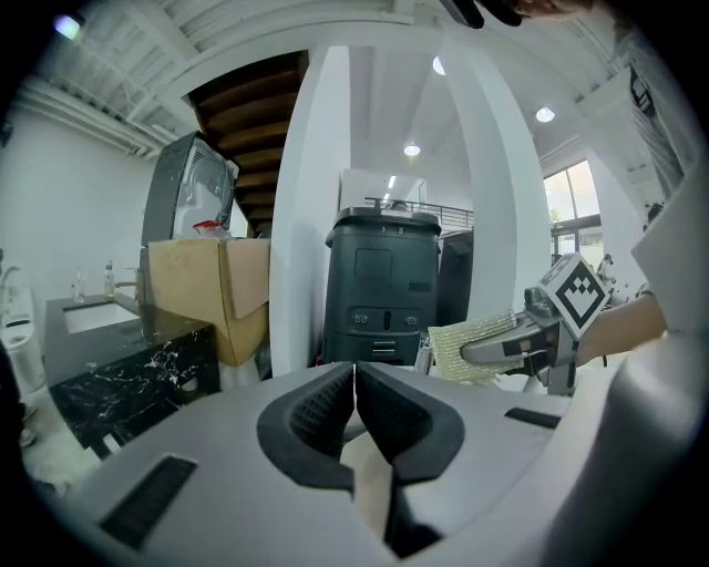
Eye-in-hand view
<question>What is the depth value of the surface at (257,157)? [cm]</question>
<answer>156.4 centimetres</answer>
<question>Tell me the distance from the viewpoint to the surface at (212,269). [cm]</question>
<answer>43.4 centimetres</answer>
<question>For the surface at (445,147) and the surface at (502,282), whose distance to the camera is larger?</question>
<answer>The surface at (445,147)</answer>
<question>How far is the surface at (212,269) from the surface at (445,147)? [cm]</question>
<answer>579.9 centimetres</answer>
